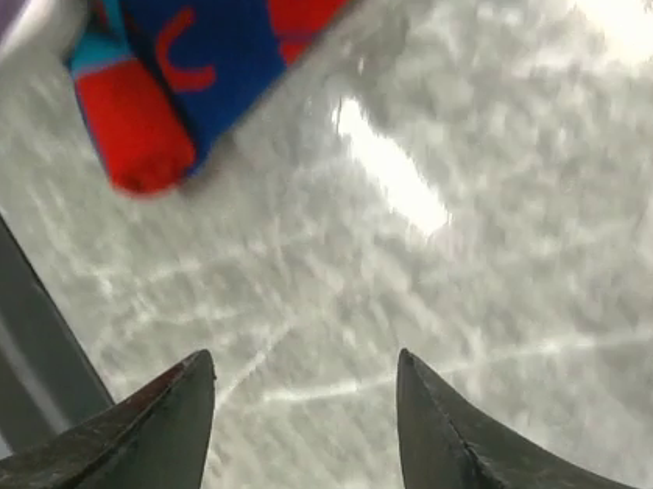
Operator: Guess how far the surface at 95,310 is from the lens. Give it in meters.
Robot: It's roughly 0.381m from the lens.
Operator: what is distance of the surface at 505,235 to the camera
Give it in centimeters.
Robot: Around 25.4cm.
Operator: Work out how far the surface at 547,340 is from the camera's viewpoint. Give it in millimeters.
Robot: Depth: 249mm.
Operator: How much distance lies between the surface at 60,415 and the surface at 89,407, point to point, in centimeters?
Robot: Just about 2.9cm.
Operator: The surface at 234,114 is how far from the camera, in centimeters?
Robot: The camera is 31.2cm from the surface at 234,114.
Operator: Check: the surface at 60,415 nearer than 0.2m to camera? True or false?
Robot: false
